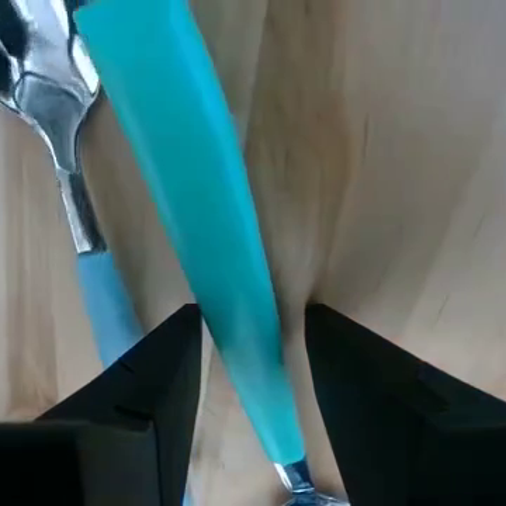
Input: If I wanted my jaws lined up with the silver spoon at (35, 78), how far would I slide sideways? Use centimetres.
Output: 4.5 centimetres to the left
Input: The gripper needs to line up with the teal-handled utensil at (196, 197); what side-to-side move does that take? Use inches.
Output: 0.6 inches to the left
